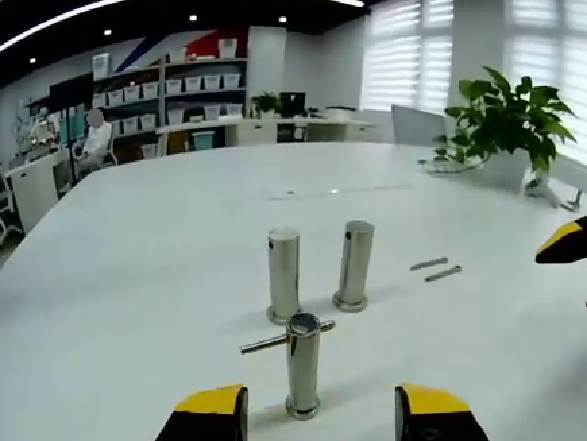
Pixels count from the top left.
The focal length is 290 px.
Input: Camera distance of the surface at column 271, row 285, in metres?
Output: 0.185 m from the camera.
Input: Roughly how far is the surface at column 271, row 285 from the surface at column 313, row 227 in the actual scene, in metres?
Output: Best guess: 0.168 m.
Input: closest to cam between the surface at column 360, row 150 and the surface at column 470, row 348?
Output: Should be the surface at column 470, row 348.
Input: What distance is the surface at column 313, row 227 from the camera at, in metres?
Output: That's 0.344 m.
